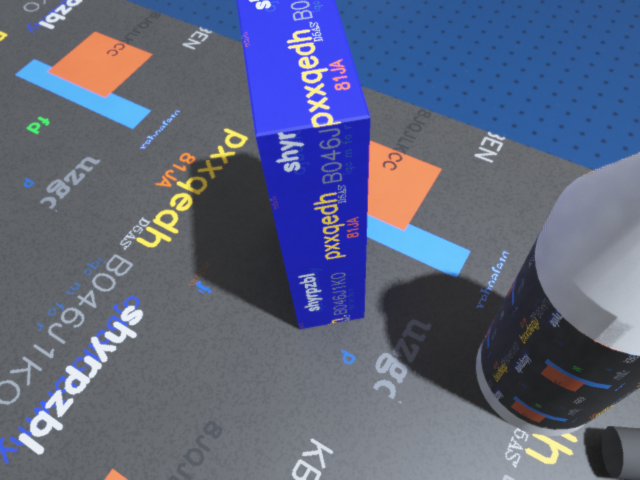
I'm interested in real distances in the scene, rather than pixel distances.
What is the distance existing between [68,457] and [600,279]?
0.28 m

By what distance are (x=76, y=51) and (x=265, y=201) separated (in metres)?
0.25

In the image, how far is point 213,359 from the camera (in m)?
0.32

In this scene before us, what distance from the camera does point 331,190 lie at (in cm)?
21.9

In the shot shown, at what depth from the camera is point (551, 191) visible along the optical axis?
0.38 m

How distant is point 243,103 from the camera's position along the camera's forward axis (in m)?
0.44

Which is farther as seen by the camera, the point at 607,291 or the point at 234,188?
the point at 234,188

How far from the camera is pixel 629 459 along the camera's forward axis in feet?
0.85

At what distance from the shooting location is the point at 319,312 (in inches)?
12.38

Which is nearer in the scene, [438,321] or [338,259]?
[338,259]

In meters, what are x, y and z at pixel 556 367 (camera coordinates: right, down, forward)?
(0.097, 0.052, 0.221)

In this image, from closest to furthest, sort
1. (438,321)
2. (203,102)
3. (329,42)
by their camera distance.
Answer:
(329,42) → (438,321) → (203,102)

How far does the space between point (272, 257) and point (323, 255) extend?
0.341 feet

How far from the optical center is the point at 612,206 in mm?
170

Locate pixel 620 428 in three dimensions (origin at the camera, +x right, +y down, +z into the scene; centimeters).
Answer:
(15.0, 9.4, 27.1)

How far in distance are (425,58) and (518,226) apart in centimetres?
119.8

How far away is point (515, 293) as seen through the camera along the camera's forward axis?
235 mm
